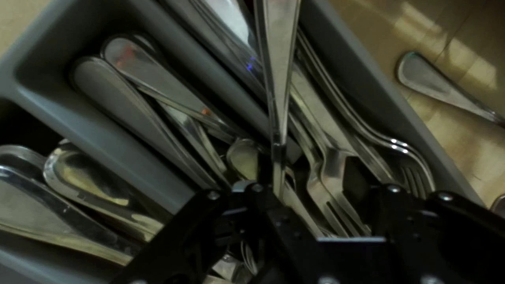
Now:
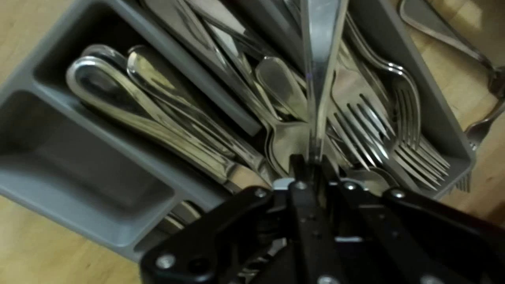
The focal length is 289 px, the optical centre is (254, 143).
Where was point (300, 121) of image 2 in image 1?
hidden
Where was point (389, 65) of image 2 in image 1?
[391, 142]
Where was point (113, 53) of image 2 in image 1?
[29, 156]
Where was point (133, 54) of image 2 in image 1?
[52, 155]
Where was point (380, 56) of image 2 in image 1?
[378, 131]
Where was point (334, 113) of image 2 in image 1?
[327, 202]
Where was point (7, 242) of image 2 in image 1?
out of view
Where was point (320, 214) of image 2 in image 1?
on the gripper
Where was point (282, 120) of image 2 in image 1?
hidden
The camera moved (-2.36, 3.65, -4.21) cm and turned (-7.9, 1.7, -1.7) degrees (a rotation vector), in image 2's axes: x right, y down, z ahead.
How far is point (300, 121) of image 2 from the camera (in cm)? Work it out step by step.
In image 1: hidden, so can't triangulate
Estimated depth: about 22.3 cm
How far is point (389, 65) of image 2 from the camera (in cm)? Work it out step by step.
In image 1: (391, 142)
Lens distortion: small
Corrected for the turn = (391, 142) rotated by (7.9, -1.7, 1.7) degrees = (382, 106)
Parallax in y = 106 - 65 = 41 px
Pixels from centre = 106 - 143 = -37 px
Depth = (focal length * move down - pixels from centre * move ahead) / parallax = (289 * 3.65 - (-37) * (-4.21)) / 41 = (1054.85 - 155.77) / 41 = 899.08 / 41 = 21.9 cm
